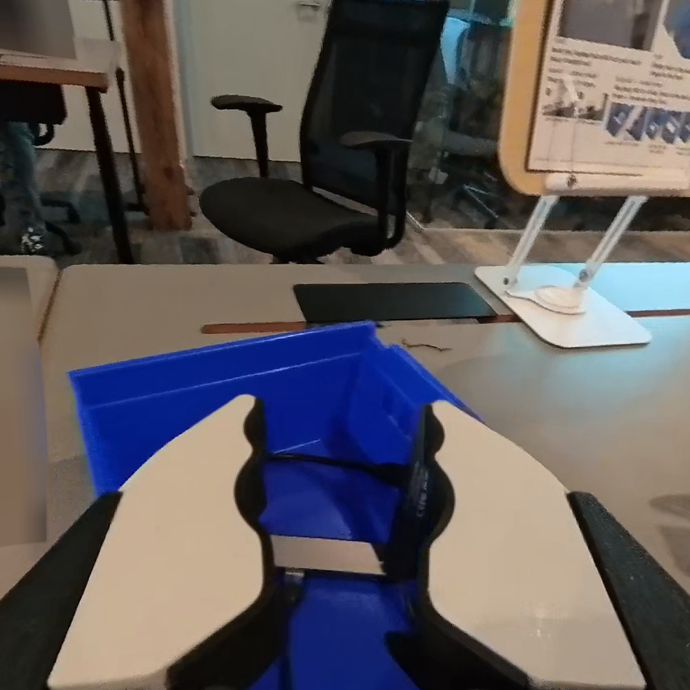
the spot at pixel column 592, row 280 or the spot at pixel column 319, row 108 nearer to camera the spot at pixel column 592, row 280
Give me the difference in range between the spot at pixel column 419, row 534 and the spot at pixel column 544, row 546, the first being farther. Use feet. approx. 0.7ft
Tell me the distance from the viewpoint to the spot at pixel column 453, row 138. Use feet. approx. 10.1ft
how far away is the spot at pixel column 592, row 280 from the spot at pixel column 544, row 546
Use feet. approx. 2.7ft
